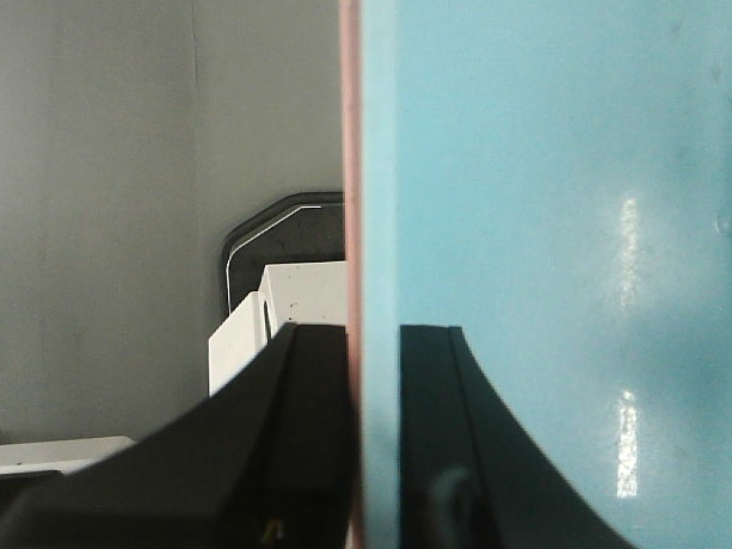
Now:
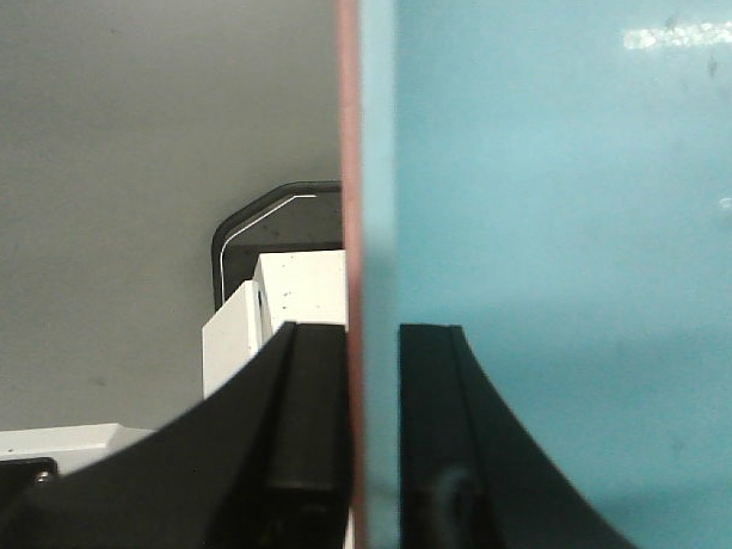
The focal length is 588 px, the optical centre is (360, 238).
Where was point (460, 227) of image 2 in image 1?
[470, 227]
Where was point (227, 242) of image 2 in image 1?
[233, 253]
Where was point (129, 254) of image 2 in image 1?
[136, 268]
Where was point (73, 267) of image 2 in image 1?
[80, 282]
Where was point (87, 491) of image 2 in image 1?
on the gripper
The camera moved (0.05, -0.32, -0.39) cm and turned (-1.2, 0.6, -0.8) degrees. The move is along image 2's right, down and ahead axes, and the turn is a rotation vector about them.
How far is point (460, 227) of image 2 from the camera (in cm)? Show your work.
Match in image 1: (470, 227)
Lens distortion: small
With the camera's turn undone = (470, 227) rotated by (1.2, -0.6, 0.8) degrees = (464, 216)
Shift in y = 216 - 227 = -11 px
Pixels from centre = 216 - 238 = -22 px
Depth = (focal length * move down - pixels from centre * move ahead) / shift = (588 * (-0.32) - (-22) * (-0.39)) / (-11) = (-188.16 - 8.58) / (-11) = -196.74 / (-11) = 17.9 cm
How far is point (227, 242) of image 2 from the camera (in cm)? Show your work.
Match in image 1: (233, 253)
Lens distortion: small
With the camera's turn undone = (233, 253) rotated by (1.2, -0.6, 0.8) degrees = (226, 239)
Shift in y = 239 - 242 = -3 px, too small to triangulate
Depth by eye ~ 107.9 cm
